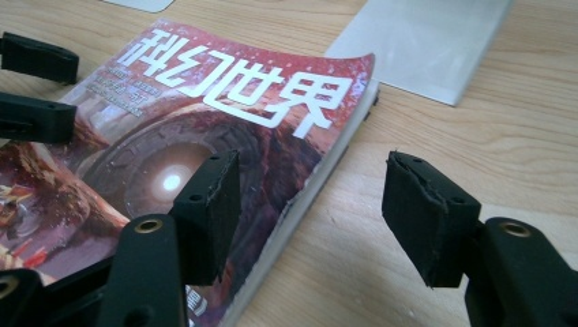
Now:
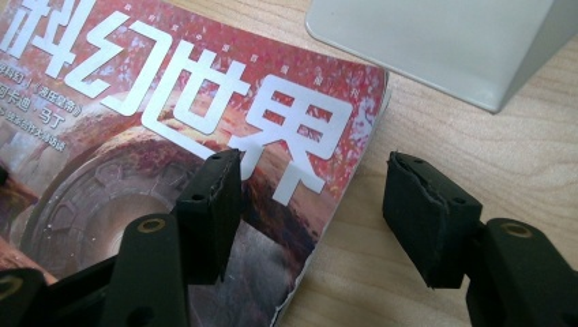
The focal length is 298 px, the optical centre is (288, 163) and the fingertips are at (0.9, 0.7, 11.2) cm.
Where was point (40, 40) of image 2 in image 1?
[145, 57]
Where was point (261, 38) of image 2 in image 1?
[294, 56]
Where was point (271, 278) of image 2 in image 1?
[285, 186]
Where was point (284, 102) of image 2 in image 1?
[306, 84]
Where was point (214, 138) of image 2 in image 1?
[255, 107]
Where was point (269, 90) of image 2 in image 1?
[297, 79]
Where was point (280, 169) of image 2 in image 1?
[300, 118]
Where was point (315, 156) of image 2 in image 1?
[326, 108]
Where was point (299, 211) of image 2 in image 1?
[311, 141]
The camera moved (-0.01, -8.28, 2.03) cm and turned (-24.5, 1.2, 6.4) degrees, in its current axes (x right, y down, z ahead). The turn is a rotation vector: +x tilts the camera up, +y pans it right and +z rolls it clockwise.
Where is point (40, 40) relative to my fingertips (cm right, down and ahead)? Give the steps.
Match in image 1: (145, 57)
Lens distortion: small
With the camera's turn undone = (145, 57) rotated by (24.5, -1.2, -6.4) degrees = (71, -102)
Disparity in y = -102 − 40 = -142 px
Pixels from centre = -102 − 163 = -265 px
Depth = (focal length × move down − pixels from centre × move ahead) / disparity = (298 × (-8.28) − (-265) × 2.03) / (-142) = (-2467.44 − (-537.95)) / (-142) = -1929.49 / (-142) = 13.6 cm
Right of the camera ≈ -11.5 cm
Down from the camera ≈ -5.7 cm
From the fingertips = (right, down, depth) − fingertips = (-11.5, -5.7, 13.6) − (0.9, 0.7, 11.2) = (-12.4, -6.4, 2.4) cm
Would closing now pinch that exact spot? no
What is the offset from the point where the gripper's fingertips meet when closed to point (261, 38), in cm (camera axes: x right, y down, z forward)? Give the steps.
Match in image 1: (294, 56)
Lens distortion: small
With the camera's turn undone = (294, 56) rotated by (24.5, -1.2, -6.4) degrees = (264, -127)
Disparity in y = -127 − 38 = -165 px
Pixels from centre = -127 − 163 = -290 px
Depth = (focal length × move down − pixels from centre × move ahead) / disparity = (298 × (-8.28) − (-290) × 2.03) / (-165) = (-2467.44 − (-588.7)) / (-165) = -1878.74 / (-165) = 11.4 cm
Right of the camera = (x − centre x) × depth / focal length = (261 − 288) × 11.4 / 298 = -1.0 cm
Down from the camera = (y − centre y) × depth / focal length = (38 − 163) × 11.4 / 298 = -4.8 cm
From the fingertips = (right, down, depth) − fingertips = (-1.0, -4.8, 11.4) − (0.9, 0.7, 11.2) = (-1.9, -5.5, 0.2) cm
Would closing now pinch that exact spot? no
